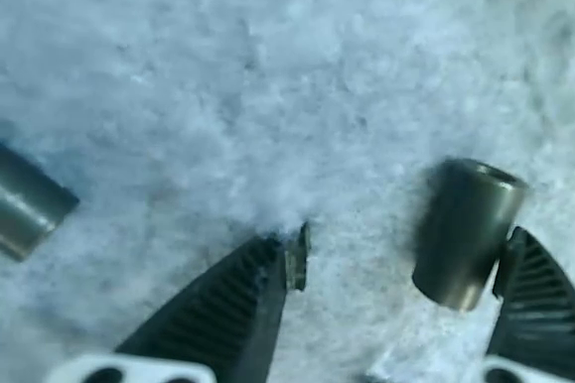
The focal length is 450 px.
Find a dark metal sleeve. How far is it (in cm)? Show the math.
Pixel: (478, 199)
Opposite edges: (426, 220), (502, 248)
Size in the image = sqrt((502 - 426)^2 + (248 - 220)^2) = 81 px
Physical size ≈ 2.1 cm
Depth = focal length * physical size / size in the image = 450 * 2.1 / 81 = 11.7 cm
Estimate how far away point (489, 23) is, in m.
0.111
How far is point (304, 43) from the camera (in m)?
0.107
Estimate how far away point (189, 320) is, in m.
0.082
